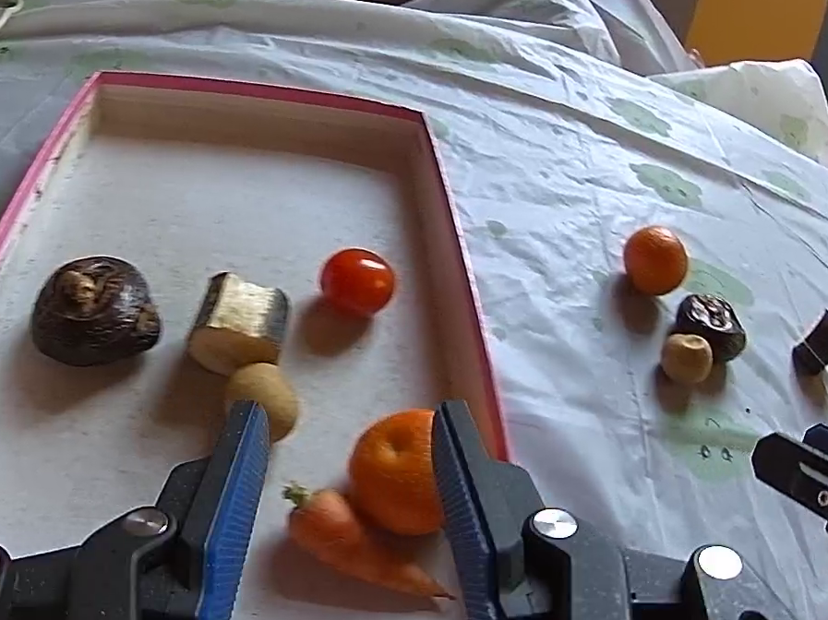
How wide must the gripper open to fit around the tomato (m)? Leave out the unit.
0.029
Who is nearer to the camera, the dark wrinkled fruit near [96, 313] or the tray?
dark wrinkled fruit
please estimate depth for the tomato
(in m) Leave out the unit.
0.220
